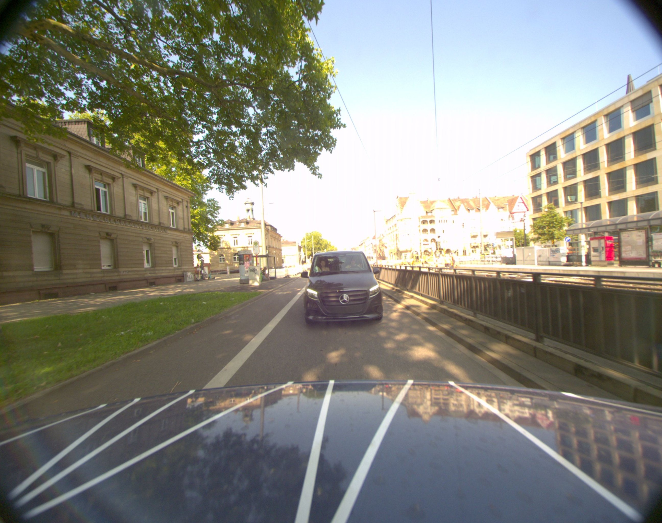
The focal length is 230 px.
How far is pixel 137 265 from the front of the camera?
716 inches

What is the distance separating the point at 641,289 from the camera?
940cm

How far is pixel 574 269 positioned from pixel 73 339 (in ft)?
75.1

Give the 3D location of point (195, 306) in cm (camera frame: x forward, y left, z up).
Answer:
(929, 548, -167)

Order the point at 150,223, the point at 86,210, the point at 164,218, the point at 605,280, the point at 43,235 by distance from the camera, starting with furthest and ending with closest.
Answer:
the point at 164,218
the point at 150,223
the point at 86,210
the point at 43,235
the point at 605,280

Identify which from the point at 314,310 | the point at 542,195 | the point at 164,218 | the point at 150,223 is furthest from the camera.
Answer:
the point at 542,195

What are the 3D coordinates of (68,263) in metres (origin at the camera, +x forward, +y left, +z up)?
(13.51, 15.33, 0.06)

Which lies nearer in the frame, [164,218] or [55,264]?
[55,264]

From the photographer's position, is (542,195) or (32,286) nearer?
(32,286)

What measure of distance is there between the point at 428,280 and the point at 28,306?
18.0m

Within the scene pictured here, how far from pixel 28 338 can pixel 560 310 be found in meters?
10.4

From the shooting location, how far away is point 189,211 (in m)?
25.6

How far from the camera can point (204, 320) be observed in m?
6.89

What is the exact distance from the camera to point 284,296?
12.3 meters

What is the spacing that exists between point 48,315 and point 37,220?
7.30 m

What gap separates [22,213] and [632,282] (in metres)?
29.2

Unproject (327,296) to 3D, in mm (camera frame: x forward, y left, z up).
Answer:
(5650, 126, -780)

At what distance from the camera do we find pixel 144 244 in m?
19.4

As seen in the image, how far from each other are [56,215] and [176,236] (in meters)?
9.91

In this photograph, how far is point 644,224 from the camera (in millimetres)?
11828

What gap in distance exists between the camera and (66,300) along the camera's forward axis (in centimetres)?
1291

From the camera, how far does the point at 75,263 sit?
13.9 m

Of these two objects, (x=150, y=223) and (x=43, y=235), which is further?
(x=150, y=223)
